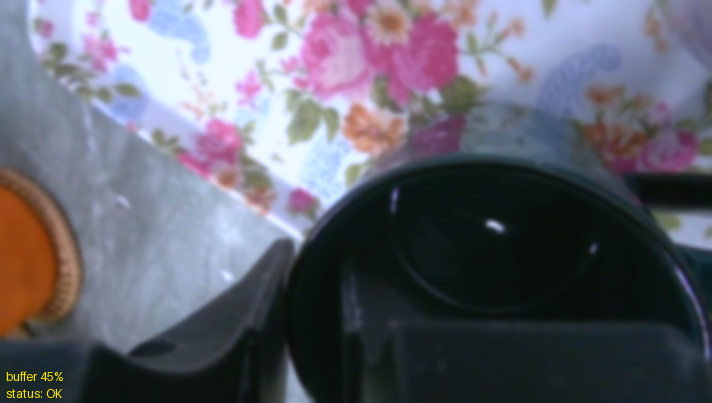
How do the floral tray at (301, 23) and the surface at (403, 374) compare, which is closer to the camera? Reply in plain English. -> The closer one is the surface at (403, 374).
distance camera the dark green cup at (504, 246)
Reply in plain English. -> I'd estimate 15.7 cm.
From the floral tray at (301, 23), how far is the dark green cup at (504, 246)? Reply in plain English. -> Just about 11.0 cm.
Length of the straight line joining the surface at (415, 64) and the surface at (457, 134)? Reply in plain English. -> Best guess: 6.7 cm.
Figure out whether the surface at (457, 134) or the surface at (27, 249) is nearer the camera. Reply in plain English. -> The surface at (457, 134) is nearer the lens.
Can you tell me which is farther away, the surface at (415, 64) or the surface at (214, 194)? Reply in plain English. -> It's the surface at (214, 194).
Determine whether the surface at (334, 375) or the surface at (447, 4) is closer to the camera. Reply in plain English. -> The surface at (334, 375) is closer to the camera.
